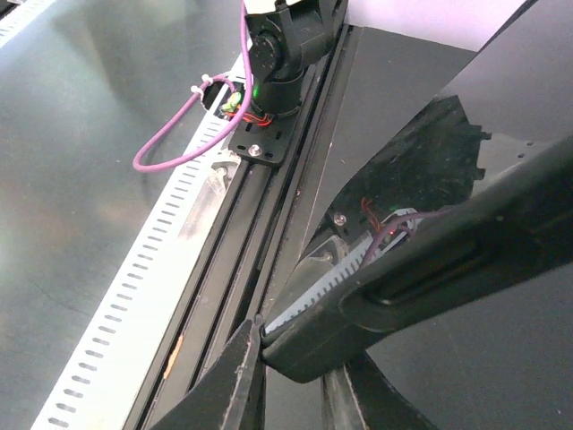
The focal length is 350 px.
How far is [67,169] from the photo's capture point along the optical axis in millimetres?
412

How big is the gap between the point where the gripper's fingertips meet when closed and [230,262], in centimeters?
27.8

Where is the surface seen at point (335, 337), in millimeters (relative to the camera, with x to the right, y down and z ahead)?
(9, 21, 62)

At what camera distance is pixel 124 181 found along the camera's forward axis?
0.41m

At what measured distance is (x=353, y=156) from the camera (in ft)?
1.48

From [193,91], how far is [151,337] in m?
0.32

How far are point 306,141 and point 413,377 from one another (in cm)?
29.7

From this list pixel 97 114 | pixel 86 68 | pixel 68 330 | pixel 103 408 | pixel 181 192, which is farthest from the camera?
pixel 86 68

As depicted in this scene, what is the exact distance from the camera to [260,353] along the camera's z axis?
0.246 ft

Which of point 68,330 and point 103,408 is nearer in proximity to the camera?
point 103,408

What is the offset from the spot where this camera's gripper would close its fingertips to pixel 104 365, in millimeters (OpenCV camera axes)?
(-162, 100, 215)

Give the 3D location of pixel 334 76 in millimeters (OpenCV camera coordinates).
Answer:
(78, -212, 532)

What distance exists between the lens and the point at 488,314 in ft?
1.17

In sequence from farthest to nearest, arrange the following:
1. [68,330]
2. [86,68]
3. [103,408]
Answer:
[86,68]
[68,330]
[103,408]

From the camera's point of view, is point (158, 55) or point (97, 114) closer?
point (97, 114)

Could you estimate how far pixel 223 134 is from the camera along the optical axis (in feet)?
1.17

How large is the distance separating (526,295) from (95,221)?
47.1cm

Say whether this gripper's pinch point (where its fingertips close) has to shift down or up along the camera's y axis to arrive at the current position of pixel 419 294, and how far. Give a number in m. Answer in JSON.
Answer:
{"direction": "up", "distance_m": 0.022}

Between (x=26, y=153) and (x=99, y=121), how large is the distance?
0.09 metres

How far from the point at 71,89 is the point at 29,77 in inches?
2.58

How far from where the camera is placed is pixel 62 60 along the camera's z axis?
50.8 centimetres

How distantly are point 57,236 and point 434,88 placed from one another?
54.2 cm

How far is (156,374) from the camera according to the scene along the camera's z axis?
30.9 centimetres

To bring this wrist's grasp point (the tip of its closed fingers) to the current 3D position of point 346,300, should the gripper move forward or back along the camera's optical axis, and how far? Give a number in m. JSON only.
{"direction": "back", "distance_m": 0.040}

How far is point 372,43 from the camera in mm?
577

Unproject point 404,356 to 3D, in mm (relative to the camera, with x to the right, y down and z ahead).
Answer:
(115, 133, 330)
